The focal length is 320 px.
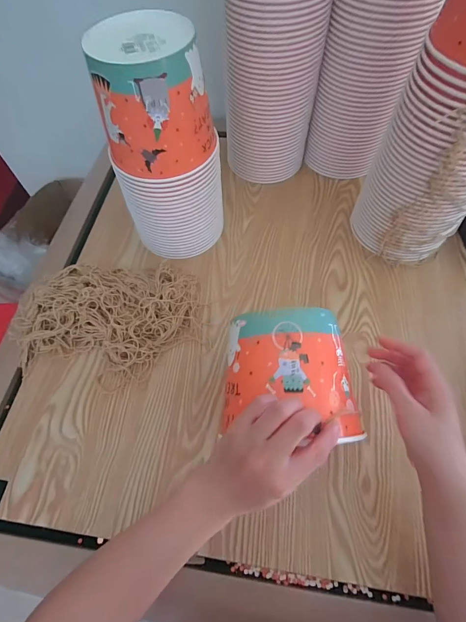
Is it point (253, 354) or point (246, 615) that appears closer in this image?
point (253, 354)

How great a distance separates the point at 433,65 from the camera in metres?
0.373

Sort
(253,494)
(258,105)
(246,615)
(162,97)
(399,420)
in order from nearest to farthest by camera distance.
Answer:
(253,494) < (399,420) < (162,97) < (246,615) < (258,105)

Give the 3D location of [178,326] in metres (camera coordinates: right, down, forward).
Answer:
(-0.086, 0.025, 0.510)

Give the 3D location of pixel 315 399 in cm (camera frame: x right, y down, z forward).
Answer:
(7.9, 8.4, 30.8)

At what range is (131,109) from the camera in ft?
1.219

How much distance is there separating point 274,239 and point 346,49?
317mm

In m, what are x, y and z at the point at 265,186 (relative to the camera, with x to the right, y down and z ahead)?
(0.068, -0.259, 0.669)

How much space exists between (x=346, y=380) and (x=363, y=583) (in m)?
0.242

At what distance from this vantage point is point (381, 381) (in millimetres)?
334

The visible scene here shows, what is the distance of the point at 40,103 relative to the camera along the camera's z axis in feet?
3.248

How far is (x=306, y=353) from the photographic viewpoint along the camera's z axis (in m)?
0.323

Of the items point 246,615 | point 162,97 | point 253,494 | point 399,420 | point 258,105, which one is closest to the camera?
point 253,494

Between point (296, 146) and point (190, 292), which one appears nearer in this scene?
point (190, 292)

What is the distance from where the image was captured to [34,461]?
436mm

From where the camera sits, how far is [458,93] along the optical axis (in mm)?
357

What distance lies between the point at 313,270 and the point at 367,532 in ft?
1.264

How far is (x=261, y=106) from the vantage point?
1.889 feet

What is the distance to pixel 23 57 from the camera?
912 mm

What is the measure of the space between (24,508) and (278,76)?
746 millimetres

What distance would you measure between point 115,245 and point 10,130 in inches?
28.31

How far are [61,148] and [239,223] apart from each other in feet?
2.735

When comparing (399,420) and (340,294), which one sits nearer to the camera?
(399,420)
